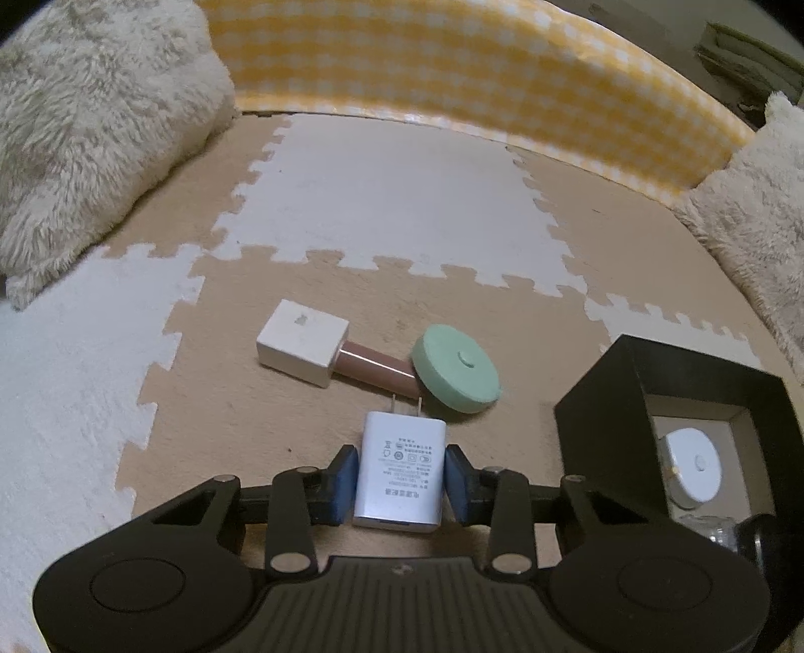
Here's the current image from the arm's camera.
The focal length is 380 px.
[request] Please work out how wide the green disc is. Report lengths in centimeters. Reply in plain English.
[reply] 4.8 cm
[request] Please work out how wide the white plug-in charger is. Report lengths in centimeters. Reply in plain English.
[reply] 3.2 cm
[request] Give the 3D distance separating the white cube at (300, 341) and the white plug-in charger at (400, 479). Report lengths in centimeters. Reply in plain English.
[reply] ~8.4 cm
